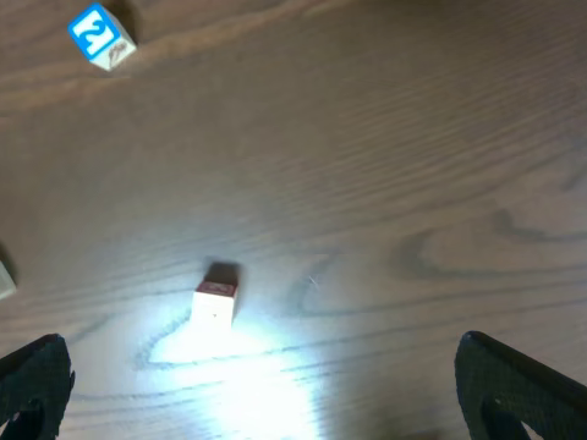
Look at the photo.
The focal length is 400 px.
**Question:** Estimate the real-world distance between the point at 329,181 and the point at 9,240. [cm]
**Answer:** roughly 27.1 centimeters

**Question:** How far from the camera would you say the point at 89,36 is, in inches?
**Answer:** It's about 10.3 inches away.

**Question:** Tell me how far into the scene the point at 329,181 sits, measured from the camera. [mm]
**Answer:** Maybe 309 millimeters.

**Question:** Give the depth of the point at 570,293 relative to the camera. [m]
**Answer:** Roughly 0.324 meters.

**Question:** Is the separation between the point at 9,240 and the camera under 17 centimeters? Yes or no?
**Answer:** no

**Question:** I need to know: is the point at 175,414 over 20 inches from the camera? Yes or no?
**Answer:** no

